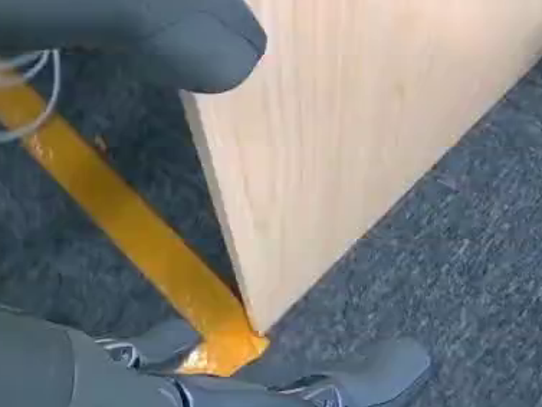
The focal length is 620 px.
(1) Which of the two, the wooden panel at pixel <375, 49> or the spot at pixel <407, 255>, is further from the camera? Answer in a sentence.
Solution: Comparing the spot at pixel <407, 255> and the wooden panel at pixel <375, 49>, the more distant object is the spot at pixel <407, 255>.
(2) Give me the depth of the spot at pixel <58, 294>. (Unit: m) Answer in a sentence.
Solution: In camera coordinates, the spot at pixel <58, 294> has a depth of 0.773 meters.
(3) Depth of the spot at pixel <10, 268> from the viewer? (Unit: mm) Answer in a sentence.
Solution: The distance between the lens and the spot at pixel <10, 268> is 789 millimeters.
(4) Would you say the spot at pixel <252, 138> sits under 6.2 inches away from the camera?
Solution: nope
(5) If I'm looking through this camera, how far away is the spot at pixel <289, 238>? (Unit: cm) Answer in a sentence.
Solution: Seen from the camera, the spot at pixel <289, 238> lies at a depth of 57.0 centimeters.
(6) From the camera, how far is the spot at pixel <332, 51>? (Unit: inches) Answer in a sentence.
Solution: In this image, the depth of the spot at pixel <332, 51> is roughly 15.2 inches.
